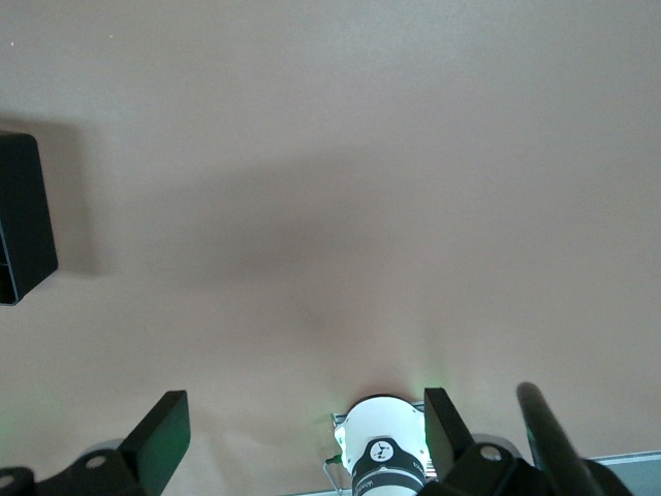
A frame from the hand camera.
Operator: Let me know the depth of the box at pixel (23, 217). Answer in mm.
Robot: Looking through the camera, the box at pixel (23, 217) is about 563mm away.
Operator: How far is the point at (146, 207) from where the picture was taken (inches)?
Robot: The distance from the camera to the point at (146, 207) is 25in.
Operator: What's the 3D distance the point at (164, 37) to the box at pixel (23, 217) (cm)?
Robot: Taking depth into account, the point at (164, 37) and the box at pixel (23, 217) are 32cm apart.
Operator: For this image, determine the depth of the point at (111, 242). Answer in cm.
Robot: Measured from the camera, the point at (111, 242) is 65cm away.
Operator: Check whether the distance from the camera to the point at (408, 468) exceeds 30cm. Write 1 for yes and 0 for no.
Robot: 1
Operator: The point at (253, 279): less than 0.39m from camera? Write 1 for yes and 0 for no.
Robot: 0
